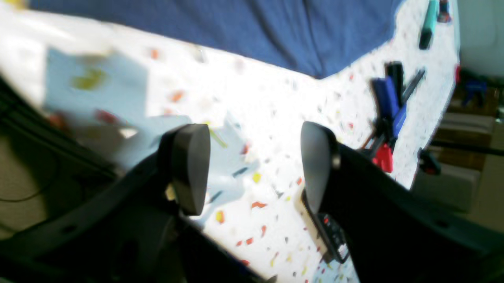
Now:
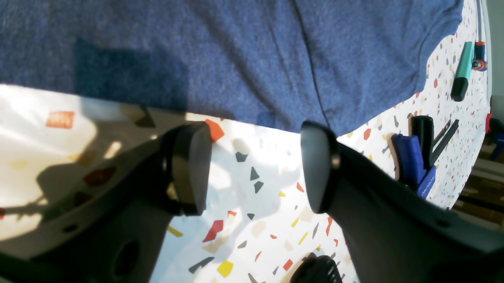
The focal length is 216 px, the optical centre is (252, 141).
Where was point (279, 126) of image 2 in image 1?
[272, 61]
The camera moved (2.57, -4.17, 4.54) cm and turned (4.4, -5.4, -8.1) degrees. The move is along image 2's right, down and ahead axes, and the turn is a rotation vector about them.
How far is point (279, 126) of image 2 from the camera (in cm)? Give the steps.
Same point in image 1: (272, 61)
Lens distortion: small
Corrected for the turn = (272, 61) rotated by (-4.4, 5.4, 8.1) degrees = (302, 83)
Disparity in y = 83 − 126 = -43 px
Pixels from centre = 83 − 141 = -58 px
Depth = (focal length × move down − pixels from centre × move ahead) / disparity = (216 × (-4.17) − (-58) × 4.54) / (-43) = (-900.72 − (-263.32)) / (-43) = -637.4 / (-43) = 14.8 cm
